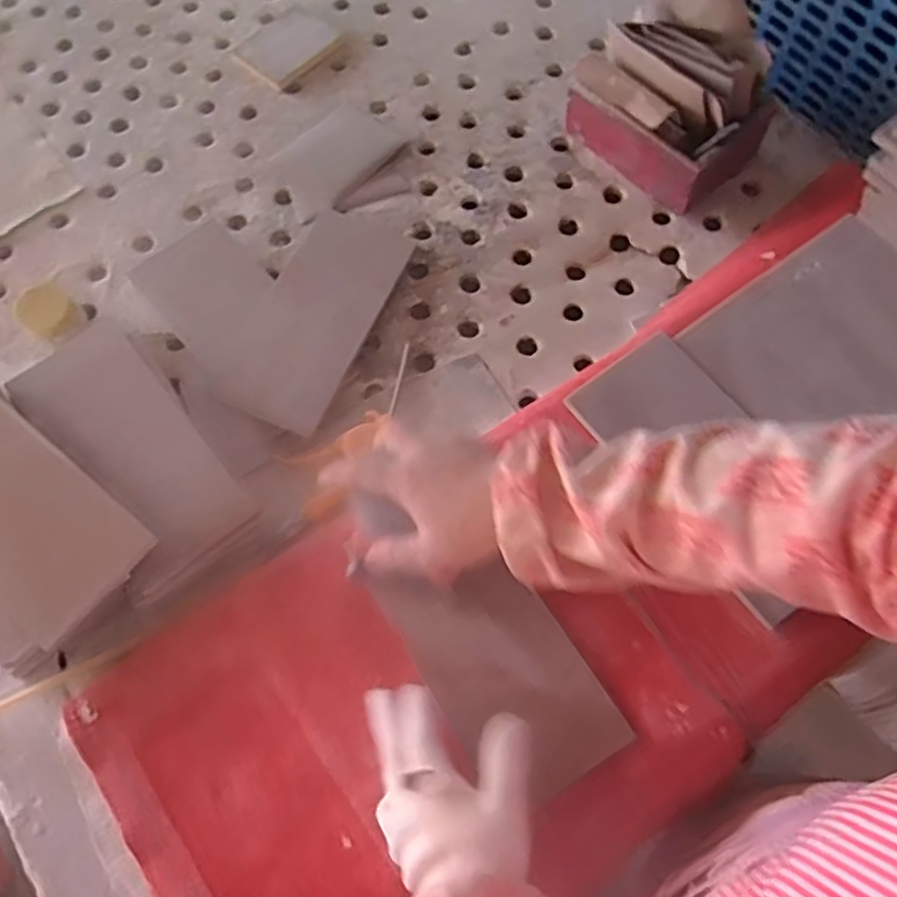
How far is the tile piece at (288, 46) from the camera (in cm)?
87.7
